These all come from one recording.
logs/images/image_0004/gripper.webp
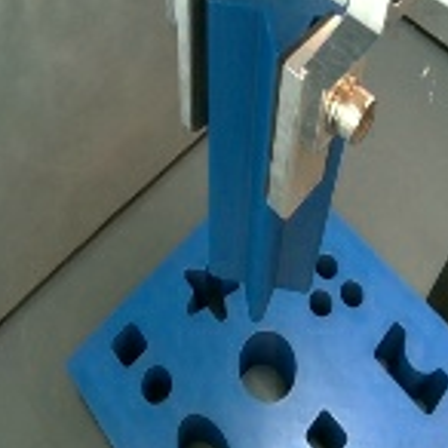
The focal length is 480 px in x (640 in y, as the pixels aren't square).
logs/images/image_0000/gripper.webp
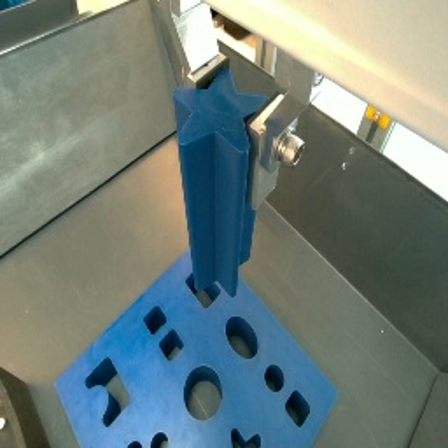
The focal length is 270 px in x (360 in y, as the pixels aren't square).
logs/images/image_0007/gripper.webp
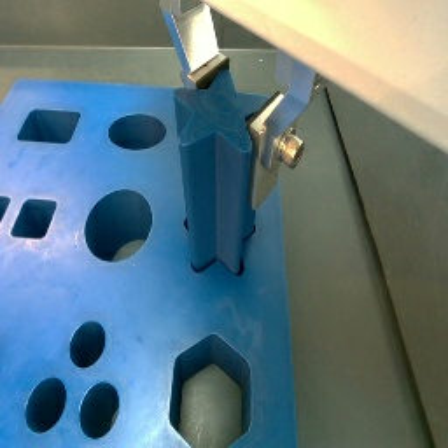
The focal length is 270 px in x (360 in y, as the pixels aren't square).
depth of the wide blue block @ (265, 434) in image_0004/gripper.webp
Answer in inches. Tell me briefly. Estimated at 13.1 inches.
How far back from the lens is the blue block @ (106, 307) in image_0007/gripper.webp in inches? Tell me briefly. About 5.9 inches from the camera.
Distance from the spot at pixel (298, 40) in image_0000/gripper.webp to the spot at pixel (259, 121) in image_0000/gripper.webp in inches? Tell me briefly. ~1.3 inches
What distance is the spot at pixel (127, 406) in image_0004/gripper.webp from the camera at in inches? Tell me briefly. 13.4 inches.
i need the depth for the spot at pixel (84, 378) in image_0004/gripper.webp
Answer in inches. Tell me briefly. Close to 13.8 inches.
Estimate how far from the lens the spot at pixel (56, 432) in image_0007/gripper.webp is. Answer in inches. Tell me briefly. Roughly 4.8 inches.
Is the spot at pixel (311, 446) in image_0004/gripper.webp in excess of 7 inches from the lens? yep
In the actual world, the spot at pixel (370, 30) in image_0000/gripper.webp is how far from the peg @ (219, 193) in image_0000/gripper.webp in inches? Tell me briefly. Roughly 3.0 inches in a straight line.
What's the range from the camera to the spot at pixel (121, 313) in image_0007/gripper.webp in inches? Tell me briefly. 5.9 inches or so.
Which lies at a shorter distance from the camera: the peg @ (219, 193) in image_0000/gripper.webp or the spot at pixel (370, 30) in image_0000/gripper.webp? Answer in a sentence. It looks like the spot at pixel (370, 30) in image_0000/gripper.webp is nearer.
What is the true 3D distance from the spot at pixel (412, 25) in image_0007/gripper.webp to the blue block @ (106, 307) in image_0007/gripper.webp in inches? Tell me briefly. 6.1 inches or so.
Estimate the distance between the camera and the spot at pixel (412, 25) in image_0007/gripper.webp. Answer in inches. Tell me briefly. Roughly 2.4 inches.
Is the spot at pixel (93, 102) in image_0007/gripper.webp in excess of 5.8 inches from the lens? yep
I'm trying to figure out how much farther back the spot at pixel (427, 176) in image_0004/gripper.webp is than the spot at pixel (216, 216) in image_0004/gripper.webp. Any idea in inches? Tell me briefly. It's 12.7 inches deeper.
